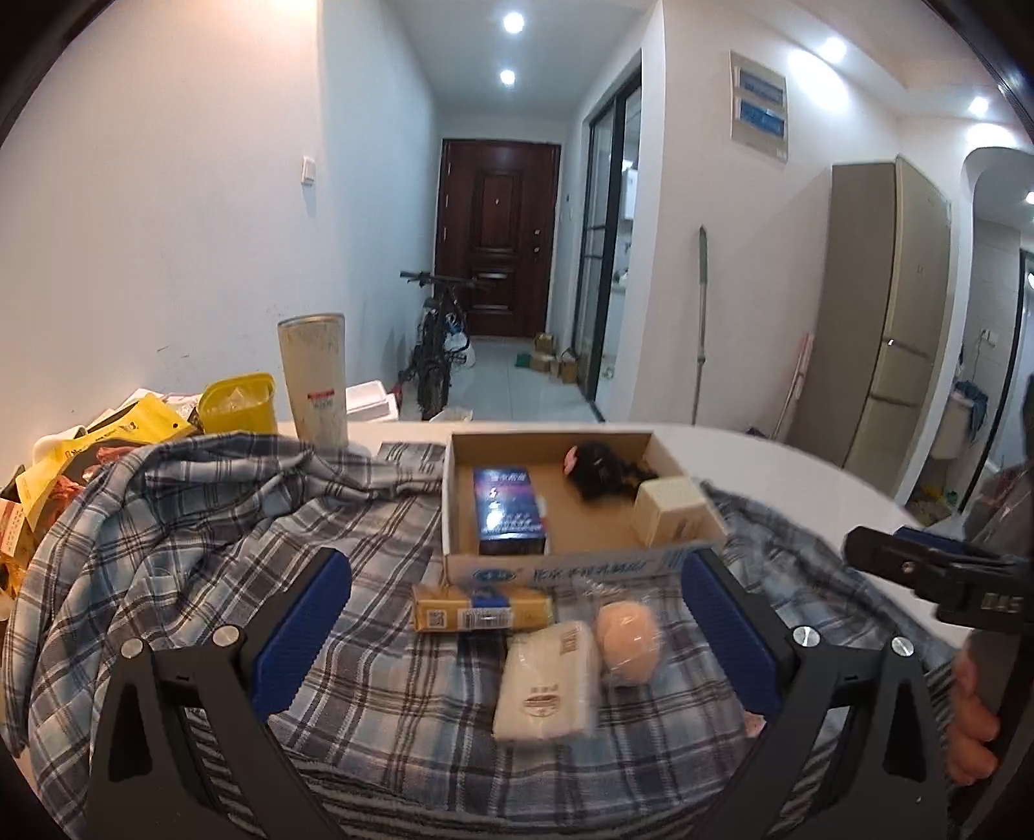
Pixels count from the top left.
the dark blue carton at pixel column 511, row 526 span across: 49 mm
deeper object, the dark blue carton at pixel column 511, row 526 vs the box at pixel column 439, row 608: the dark blue carton
